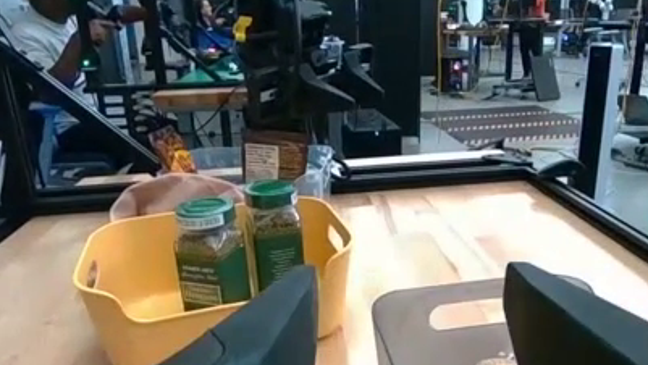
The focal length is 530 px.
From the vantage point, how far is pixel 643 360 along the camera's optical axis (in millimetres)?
61

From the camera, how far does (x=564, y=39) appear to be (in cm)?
484.3

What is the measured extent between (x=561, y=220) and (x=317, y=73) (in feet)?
1.129

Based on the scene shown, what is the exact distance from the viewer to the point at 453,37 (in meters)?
4.963

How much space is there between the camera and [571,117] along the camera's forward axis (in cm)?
411.3

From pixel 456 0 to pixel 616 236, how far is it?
480.3 cm

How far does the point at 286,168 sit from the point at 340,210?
11.9cm

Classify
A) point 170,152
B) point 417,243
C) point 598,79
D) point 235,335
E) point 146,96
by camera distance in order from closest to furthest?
point 235,335 < point 417,243 < point 170,152 < point 146,96 < point 598,79

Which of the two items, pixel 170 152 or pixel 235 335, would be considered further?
pixel 170 152

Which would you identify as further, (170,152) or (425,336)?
(170,152)

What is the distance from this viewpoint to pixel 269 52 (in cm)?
59.4

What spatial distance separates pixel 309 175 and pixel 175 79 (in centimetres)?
173.8

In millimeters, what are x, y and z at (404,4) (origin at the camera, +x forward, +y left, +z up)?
(4050, -629, 1373)

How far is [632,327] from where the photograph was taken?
71mm

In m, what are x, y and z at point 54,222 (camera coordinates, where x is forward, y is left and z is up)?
(0.708, 0.354, -0.053)

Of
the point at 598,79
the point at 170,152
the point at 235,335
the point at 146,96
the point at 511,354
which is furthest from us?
the point at 598,79

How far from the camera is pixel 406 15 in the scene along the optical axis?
4064 millimetres

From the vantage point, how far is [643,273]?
1.583ft

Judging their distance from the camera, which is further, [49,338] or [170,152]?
[170,152]

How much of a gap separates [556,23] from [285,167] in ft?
15.812

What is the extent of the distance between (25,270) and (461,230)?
18.96 inches

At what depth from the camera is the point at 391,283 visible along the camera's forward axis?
49.6 cm

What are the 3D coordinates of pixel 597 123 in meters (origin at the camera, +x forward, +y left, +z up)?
(2.814, -1.517, 0.328)
